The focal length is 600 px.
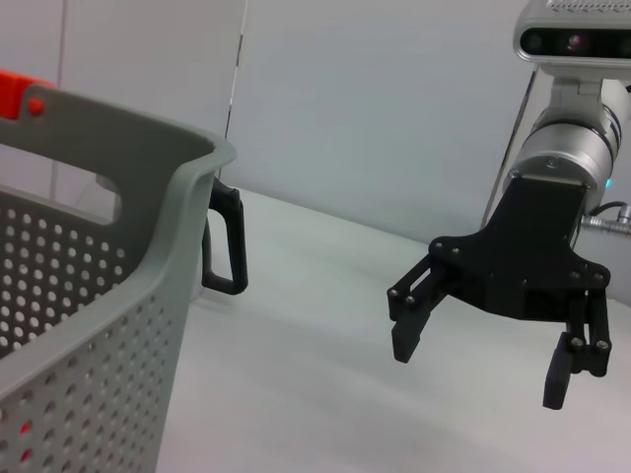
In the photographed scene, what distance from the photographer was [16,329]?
0.353m

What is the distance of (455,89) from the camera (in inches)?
30.48

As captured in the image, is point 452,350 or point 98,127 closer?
point 98,127

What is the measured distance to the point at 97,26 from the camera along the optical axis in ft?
1.722

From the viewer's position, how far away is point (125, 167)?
0.306m

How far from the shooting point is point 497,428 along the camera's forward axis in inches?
17.96

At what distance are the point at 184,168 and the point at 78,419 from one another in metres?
0.094

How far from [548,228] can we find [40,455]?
0.836 ft

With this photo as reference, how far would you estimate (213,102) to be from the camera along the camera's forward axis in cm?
78.9

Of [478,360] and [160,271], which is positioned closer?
[160,271]

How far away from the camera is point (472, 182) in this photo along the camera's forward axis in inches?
31.68

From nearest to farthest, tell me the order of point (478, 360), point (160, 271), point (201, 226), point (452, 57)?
point (160, 271) < point (201, 226) < point (478, 360) < point (452, 57)

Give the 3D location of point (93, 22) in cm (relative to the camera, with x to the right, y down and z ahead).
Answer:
(-18.4, -18.6, 51.7)

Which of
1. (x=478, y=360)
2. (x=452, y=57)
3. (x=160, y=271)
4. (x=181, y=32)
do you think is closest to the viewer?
(x=160, y=271)

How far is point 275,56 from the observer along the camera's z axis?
0.810m

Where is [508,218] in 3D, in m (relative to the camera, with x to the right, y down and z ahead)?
(0.107, -0.012, 0.325)

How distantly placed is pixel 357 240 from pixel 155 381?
1.744ft

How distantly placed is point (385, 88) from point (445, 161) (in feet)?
0.409

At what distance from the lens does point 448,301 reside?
2.171 ft

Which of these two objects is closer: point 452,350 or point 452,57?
point 452,350

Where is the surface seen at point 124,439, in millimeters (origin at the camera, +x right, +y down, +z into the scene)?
(-75, 82, 248)

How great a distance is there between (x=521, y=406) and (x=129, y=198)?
0.358m

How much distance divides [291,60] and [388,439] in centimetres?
55.1
